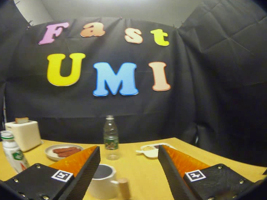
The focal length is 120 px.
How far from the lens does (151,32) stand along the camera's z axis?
1.027 m

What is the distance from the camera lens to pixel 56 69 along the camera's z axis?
77.8 centimetres

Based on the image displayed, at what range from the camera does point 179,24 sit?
1.139 m

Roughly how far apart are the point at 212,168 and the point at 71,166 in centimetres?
12.6

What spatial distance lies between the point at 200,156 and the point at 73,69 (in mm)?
1026

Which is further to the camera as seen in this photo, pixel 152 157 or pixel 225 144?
pixel 225 144

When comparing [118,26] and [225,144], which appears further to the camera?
[118,26]

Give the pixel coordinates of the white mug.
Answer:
[102,181]

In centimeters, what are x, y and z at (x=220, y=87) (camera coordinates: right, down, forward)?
(71.3, -11.7, 77.8)

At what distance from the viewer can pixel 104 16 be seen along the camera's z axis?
3.264 feet

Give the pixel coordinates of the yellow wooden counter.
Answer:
[143, 197]

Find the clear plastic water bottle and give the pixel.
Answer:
(111, 137)

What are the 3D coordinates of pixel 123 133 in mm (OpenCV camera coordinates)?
(-76, 283, 848)

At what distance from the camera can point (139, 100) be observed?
35.87 inches

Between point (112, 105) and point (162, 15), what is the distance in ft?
4.617

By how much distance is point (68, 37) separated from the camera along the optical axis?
837 mm

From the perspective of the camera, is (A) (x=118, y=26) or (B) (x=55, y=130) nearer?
(B) (x=55, y=130)

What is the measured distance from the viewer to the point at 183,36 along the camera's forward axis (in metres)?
1.058

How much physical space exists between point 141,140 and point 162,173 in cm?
56.8

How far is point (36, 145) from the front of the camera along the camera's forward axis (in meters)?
0.375
